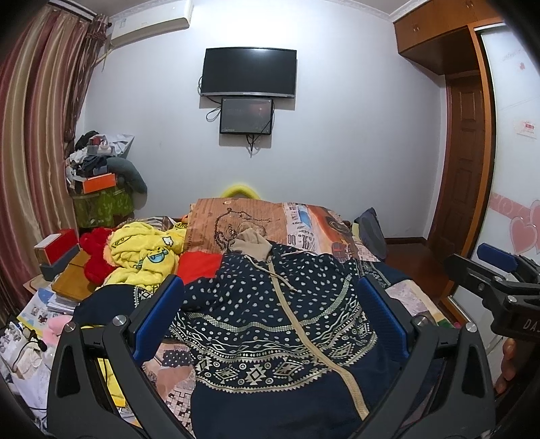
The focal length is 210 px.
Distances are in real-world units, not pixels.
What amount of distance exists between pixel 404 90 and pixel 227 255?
2.148 m

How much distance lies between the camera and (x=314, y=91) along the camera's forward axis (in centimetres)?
144.1

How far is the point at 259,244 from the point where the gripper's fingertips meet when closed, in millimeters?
552

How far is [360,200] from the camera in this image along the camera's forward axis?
1799mm

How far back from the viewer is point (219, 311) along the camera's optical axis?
43.4cm

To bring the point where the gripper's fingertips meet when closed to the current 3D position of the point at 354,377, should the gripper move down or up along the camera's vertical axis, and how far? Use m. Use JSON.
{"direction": "down", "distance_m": 0.178}

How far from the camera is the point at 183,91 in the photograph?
1.366 metres

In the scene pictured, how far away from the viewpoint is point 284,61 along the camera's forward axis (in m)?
1.283

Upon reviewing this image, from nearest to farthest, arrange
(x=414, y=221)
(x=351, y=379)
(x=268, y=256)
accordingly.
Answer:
1. (x=351, y=379)
2. (x=268, y=256)
3. (x=414, y=221)

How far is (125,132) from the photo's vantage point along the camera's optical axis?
142.5 centimetres

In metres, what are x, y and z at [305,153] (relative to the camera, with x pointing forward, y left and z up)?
(1.626, -0.295, 0.528)

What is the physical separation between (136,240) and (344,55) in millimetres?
1999

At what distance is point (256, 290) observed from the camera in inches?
19.23

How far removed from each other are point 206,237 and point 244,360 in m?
0.528

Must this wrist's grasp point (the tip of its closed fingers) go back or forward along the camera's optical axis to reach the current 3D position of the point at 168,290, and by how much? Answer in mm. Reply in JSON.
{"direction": "back", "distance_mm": 36}

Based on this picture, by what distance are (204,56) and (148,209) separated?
142.5cm

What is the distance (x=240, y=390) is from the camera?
0.742 feet

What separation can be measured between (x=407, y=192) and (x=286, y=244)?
5.822ft

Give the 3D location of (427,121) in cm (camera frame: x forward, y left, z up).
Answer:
(154.3, -166.2, 101.8)

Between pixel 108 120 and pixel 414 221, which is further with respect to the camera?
pixel 414 221

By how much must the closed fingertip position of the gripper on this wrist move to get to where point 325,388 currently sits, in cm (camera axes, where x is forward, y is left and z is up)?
(6.3, -7.2, -18.5)

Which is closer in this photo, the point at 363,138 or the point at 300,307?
the point at 300,307

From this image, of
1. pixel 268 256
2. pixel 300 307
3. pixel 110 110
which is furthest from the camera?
pixel 110 110

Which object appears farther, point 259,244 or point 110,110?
point 110,110

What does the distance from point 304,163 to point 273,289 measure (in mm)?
1346

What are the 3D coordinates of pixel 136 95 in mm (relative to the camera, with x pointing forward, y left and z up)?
(1317, 1185, 1089)

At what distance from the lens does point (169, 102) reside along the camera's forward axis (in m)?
1.388
